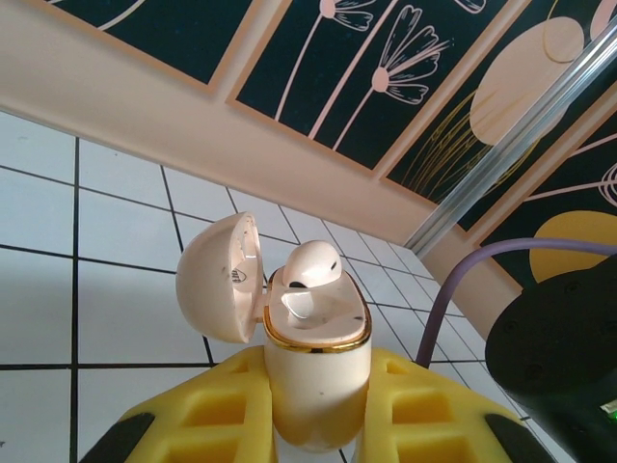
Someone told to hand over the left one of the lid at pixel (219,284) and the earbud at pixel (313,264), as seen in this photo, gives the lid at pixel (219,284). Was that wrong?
no

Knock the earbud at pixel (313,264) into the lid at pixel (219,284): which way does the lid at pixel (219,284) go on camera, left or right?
left

